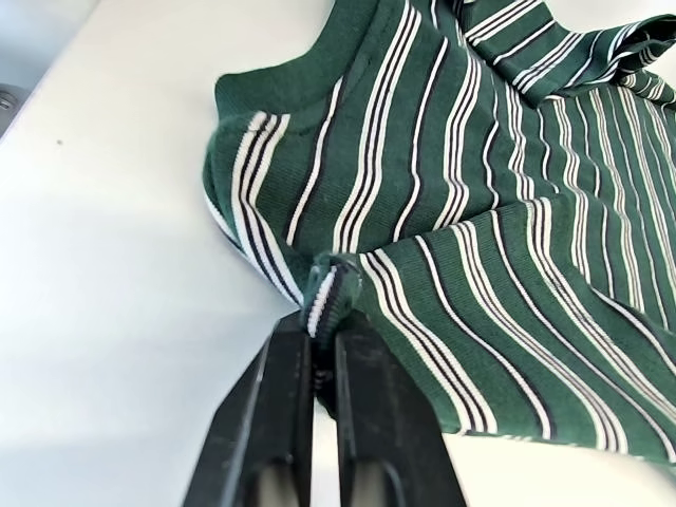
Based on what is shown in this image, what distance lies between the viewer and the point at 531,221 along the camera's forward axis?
160 mm

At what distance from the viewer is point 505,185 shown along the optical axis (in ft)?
0.544

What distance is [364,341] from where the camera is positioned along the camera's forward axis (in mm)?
72

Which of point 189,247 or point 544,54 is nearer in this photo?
point 189,247

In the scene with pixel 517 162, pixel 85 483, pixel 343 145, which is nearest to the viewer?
pixel 85 483

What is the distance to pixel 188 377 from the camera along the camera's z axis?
3.66 inches

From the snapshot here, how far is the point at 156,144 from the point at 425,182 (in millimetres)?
106

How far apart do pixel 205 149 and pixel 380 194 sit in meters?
0.067

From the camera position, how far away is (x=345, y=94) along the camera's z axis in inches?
5.44

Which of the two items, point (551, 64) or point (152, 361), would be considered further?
point (551, 64)

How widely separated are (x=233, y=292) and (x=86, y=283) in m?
0.040

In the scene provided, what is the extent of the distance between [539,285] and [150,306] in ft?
0.540

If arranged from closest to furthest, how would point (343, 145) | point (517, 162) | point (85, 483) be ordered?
1. point (85, 483)
2. point (343, 145)
3. point (517, 162)

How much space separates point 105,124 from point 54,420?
0.296ft

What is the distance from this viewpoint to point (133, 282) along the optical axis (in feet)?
0.312

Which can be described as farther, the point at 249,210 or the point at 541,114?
the point at 541,114

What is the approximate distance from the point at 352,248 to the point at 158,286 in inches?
2.58

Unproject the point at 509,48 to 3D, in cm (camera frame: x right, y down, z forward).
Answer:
(10.9, -14.3, 20.0)

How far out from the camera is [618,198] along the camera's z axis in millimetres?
225

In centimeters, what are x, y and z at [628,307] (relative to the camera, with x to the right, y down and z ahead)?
(16.0, 1.6, 17.3)

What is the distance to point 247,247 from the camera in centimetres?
10.2

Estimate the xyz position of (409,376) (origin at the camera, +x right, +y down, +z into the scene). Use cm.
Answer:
(1.5, 2.0, 6.6)

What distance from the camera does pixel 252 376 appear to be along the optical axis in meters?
0.066
